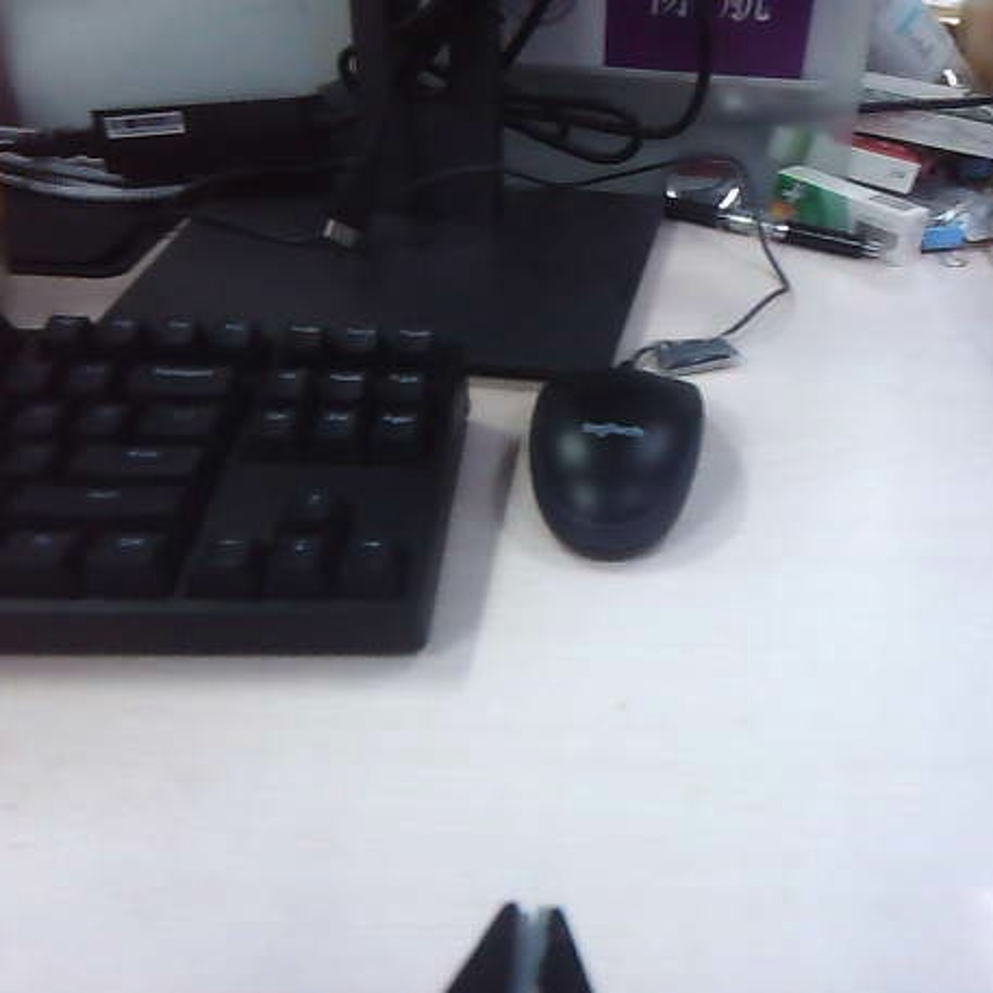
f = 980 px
Q: How far do I shift left or right to line up with the black mouse in cm? Return JSON. Positive means right.
A: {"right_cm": 0.4}
Q: Suppose you drive the end effector forward by 40 centimeters. Would you still come up short of the black mouse? Return JSON.
A: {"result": false}
